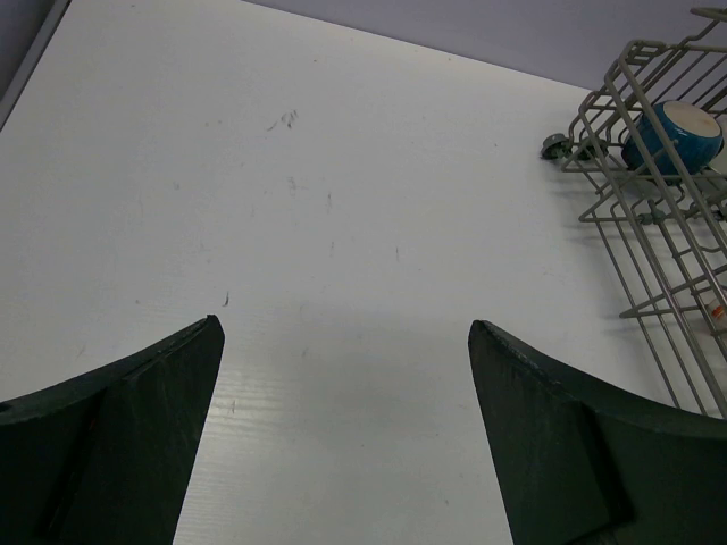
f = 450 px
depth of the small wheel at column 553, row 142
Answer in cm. 52.6 cm
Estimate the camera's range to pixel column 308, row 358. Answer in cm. 37.1 cm
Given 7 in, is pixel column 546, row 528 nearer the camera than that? yes
